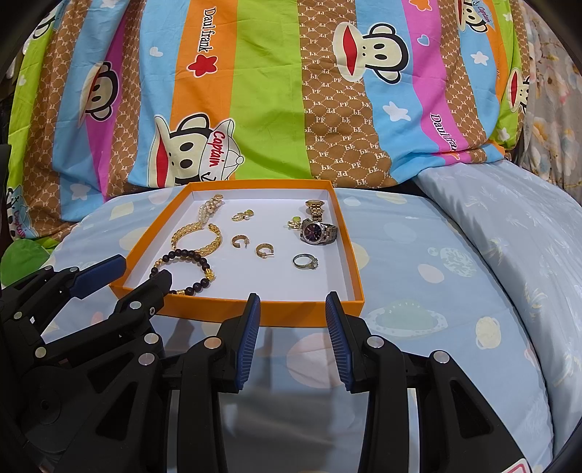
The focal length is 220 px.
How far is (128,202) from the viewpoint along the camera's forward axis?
0.326 meters

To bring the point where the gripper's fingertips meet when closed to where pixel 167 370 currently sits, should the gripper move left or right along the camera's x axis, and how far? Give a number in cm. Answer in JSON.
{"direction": "left", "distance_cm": 4.6}

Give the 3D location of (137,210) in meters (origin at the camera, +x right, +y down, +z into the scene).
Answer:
(-0.253, -0.057, 0.302)

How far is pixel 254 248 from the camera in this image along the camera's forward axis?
0.769 feet

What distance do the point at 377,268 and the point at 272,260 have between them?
0.103 m

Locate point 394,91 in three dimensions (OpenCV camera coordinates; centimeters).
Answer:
(23.7, -35.6, 39.4)

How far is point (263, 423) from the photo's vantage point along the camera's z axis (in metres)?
0.104

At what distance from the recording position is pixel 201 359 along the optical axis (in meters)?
0.066

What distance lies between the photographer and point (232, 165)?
404 mm

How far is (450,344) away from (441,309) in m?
0.037

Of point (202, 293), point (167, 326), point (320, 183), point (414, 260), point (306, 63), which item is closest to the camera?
point (167, 326)

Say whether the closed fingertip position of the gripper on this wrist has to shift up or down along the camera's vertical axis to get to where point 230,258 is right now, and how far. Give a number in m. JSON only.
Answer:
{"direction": "up", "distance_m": 0.023}

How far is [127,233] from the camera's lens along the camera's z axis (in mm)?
255

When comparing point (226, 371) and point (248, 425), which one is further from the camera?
point (248, 425)

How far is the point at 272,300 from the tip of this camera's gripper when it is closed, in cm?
5.7

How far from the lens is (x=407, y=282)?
19.1 centimetres

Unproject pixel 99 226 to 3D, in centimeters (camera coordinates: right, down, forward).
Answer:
(-32.2, -3.1, 27.2)

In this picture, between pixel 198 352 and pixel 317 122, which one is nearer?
pixel 198 352

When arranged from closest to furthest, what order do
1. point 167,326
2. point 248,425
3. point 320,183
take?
point 248,425 < point 167,326 < point 320,183

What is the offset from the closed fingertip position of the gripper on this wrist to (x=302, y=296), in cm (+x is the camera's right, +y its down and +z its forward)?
(0.7, 0.7, 5.6)

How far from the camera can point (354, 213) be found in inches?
11.31

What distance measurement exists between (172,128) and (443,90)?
672 millimetres

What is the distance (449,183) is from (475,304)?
0.738 feet

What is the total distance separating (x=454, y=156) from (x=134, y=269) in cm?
58.7

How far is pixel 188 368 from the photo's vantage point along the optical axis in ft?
0.201

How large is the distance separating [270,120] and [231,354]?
1.378 ft

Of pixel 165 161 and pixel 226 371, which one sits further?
pixel 165 161
